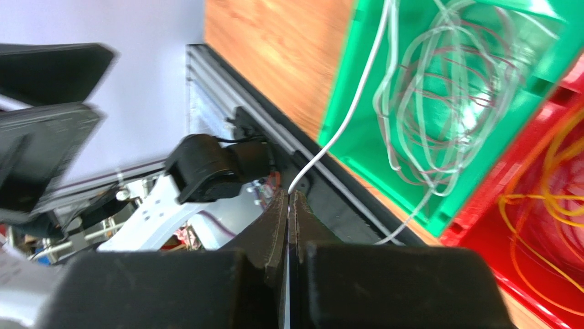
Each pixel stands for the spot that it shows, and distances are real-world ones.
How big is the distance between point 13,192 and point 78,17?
1.426ft

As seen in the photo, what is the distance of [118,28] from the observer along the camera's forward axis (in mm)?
514

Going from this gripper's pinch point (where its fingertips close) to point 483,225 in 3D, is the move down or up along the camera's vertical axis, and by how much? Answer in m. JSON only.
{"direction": "down", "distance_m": 0.030}

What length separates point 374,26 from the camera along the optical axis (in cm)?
20.1

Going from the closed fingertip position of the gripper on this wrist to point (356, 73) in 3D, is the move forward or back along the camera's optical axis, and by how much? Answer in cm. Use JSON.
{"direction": "forward", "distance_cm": 7.0}

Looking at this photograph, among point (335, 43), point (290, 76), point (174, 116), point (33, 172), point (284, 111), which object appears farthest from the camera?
point (174, 116)

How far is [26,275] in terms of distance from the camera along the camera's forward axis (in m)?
0.316

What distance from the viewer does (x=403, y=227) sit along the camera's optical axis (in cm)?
31.2

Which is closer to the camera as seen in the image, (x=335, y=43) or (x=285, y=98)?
(x=335, y=43)

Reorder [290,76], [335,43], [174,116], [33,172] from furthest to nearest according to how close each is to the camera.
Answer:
1. [174,116]
2. [290,76]
3. [335,43]
4. [33,172]

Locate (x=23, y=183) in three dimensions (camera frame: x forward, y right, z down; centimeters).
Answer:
(17.0, -15.5, 1.2)

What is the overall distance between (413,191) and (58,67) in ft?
0.913

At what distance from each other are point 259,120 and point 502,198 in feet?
1.113

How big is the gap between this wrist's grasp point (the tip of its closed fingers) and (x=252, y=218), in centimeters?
44.1

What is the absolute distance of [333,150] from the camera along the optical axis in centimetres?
26.7

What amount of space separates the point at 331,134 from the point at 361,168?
0.049 meters

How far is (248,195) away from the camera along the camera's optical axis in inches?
22.15

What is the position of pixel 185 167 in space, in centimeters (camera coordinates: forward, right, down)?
(37.4, -13.0, 0.6)

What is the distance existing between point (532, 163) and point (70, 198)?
0.773m

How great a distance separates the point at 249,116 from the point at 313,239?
41.7 cm

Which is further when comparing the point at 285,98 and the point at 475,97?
the point at 285,98

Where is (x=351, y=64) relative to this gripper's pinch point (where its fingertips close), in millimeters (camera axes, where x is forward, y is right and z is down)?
(61, 46, -88)

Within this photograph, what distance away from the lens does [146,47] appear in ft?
1.844

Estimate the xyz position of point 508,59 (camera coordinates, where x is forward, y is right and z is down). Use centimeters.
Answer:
(19.5, 14.8, -7.0)

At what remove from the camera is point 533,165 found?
0.625 feet

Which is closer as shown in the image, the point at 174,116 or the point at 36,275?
the point at 36,275

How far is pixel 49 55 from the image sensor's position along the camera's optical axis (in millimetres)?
183
